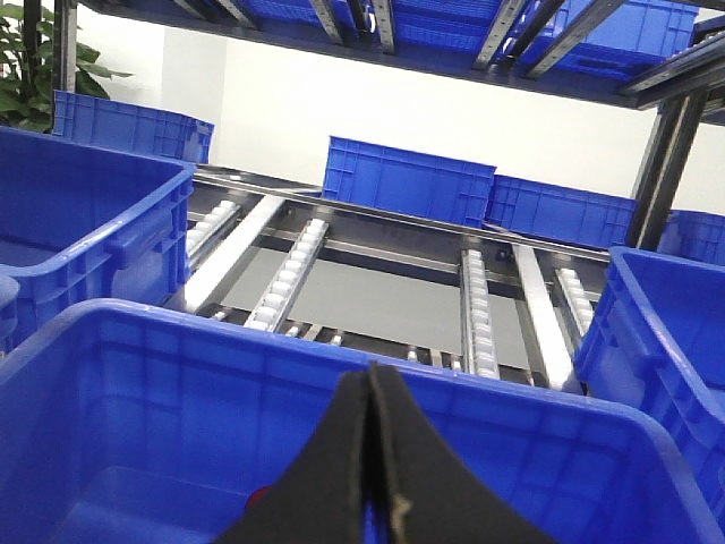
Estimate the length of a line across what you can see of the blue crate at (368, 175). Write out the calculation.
Real span ≈ 41.3 cm
Opposite edges: (327, 167), (487, 197)
Span in pixels = sqrt((487 - 327)^2 + (197 - 167)^2) = 163 px
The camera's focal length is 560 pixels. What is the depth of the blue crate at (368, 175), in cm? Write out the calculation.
Distance from the camera = focal length * real span / span in pixels = 560 * 41.3 / 163 = 141.9 cm
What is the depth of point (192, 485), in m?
0.47
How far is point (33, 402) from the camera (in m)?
0.36
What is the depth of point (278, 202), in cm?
105.8
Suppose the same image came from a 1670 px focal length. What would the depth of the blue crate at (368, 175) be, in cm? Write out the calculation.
Distance from the camera = focal length * real span / span in pixels = 1670 * 41.3 / 163 = 423.1 cm
